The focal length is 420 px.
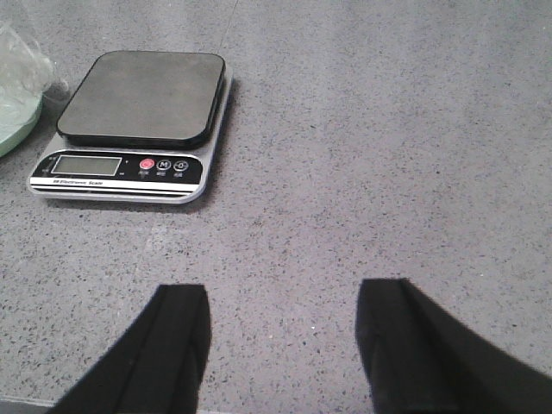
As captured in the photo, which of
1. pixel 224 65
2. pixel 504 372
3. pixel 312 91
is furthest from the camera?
pixel 312 91

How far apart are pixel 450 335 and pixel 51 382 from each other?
0.265 m

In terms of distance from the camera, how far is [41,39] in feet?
1.825

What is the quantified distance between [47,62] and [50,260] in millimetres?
261

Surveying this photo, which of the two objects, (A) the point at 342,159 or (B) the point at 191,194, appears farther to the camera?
(A) the point at 342,159

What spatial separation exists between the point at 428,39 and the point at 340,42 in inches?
4.40

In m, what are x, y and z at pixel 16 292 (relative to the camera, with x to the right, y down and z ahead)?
(-0.183, 0.068, 0.306)

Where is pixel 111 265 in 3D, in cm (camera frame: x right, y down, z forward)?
(-12.1, 5.1, 32.0)

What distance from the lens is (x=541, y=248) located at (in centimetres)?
32.5

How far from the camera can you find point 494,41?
1.763 feet

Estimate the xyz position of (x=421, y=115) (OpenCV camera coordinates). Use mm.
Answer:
(152, -84, 439)

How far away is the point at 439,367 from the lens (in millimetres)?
80

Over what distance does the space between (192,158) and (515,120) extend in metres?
0.322

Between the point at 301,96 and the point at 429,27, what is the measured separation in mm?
231

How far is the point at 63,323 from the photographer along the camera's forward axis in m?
0.289

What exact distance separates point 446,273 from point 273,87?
10.74 inches

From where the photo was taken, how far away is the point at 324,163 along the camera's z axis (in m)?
0.392

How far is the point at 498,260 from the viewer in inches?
12.55

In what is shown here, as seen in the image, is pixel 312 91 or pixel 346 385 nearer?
pixel 346 385

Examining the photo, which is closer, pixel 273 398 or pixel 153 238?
pixel 273 398

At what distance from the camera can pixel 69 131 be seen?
14.58 inches

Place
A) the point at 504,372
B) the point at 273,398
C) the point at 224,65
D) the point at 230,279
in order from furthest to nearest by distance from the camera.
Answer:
the point at 224,65, the point at 230,279, the point at 273,398, the point at 504,372

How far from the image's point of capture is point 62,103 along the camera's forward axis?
1.504ft
